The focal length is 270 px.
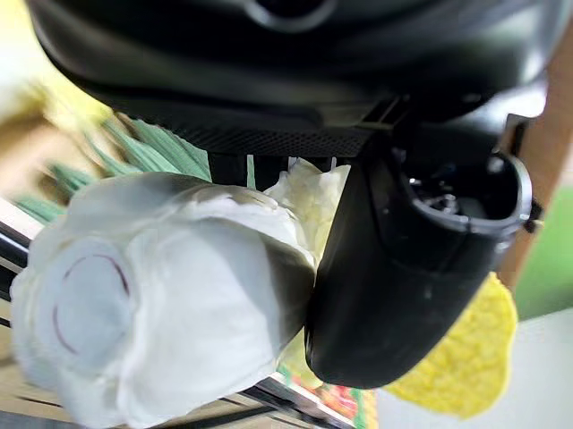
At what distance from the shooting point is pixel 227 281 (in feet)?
0.22

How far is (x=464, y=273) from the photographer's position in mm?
48

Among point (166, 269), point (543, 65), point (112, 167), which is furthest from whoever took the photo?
point (112, 167)

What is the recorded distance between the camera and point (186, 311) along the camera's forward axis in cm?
6.4

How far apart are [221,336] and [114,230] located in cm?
3.9

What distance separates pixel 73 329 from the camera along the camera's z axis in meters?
0.06

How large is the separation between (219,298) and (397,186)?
48 mm

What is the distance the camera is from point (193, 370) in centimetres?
6.4

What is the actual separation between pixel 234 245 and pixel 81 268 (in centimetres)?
3.6

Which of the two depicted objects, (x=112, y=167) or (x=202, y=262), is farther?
(x=112, y=167)

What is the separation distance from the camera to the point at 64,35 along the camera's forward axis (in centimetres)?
4.2

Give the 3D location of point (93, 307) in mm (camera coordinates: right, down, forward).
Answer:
(-48, 19, 63)

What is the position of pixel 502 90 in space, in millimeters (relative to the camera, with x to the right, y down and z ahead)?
(33, -22, 45)

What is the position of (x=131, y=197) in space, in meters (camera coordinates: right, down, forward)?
(-0.048, -0.008, 0.077)

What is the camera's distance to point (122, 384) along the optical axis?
62 mm

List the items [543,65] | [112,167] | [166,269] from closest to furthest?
[543,65] < [166,269] < [112,167]

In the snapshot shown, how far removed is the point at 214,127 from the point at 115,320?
0.05m

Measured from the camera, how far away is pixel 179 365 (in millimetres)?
63

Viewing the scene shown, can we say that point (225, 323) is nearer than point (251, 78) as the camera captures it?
No

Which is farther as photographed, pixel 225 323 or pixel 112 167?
pixel 112 167

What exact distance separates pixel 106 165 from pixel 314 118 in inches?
13.36

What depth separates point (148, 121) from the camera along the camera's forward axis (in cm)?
6.3

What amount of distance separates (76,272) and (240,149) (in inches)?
2.06
